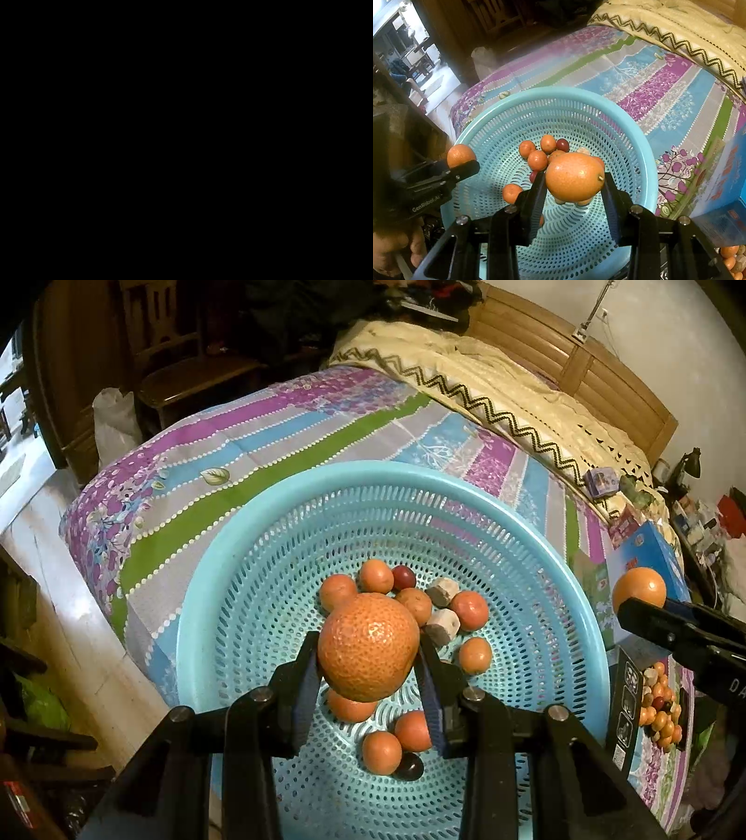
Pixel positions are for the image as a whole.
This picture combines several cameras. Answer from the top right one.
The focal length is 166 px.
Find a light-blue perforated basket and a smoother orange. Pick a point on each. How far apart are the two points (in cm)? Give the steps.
Light-blue perforated basket: pixel (627, 139), depth ≈ 24.3 cm
Smoother orange: pixel (574, 176), depth ≈ 10.4 cm
Offset across the image ≈ 8.8 cm
Depth offset = 24.3 - 10.4 = 13.9 cm
Distance = √(offset across the image² + depth offset²) = √(8.8² + 13.9²) = 16.5 cm
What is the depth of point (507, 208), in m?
0.08
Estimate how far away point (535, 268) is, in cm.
18.7
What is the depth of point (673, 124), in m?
0.35
